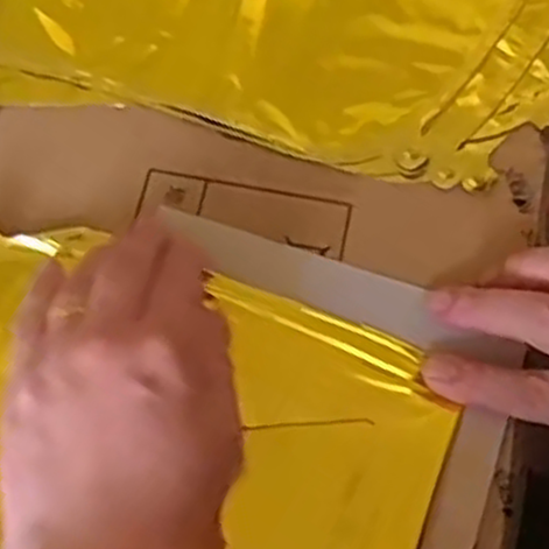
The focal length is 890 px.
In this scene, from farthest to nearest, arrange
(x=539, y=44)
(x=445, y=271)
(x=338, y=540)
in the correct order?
(x=539, y=44) > (x=445, y=271) > (x=338, y=540)

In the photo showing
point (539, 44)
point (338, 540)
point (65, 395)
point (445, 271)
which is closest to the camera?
point (65, 395)

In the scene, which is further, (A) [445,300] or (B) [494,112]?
(B) [494,112]

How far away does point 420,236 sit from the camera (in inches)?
14.73

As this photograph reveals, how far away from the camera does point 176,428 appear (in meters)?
0.289

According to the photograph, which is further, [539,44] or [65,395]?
[539,44]

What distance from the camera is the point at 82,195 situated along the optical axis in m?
0.391

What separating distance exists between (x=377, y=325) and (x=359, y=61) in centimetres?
12.8

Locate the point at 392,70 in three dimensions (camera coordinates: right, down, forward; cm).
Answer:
(5.4, -9.3, 40.8)

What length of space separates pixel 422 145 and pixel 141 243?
0.131 m

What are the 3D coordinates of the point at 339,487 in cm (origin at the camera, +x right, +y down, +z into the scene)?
(2.5, 8.1, 33.7)

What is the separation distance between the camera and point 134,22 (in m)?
0.420

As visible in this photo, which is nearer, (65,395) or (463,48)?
(65,395)

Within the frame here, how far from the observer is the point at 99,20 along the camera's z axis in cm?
42.1

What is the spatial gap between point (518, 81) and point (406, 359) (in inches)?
5.69

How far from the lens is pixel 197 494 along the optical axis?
28.6 cm

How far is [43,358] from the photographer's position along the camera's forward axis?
30.7 centimetres

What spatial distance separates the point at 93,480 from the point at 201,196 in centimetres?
14.8

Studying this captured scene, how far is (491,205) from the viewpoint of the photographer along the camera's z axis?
37.7cm

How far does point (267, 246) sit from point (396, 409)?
88 millimetres

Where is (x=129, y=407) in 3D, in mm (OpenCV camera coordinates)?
(-46, 43, 287)

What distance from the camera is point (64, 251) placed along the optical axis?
37.4 cm

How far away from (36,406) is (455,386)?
0.155 m
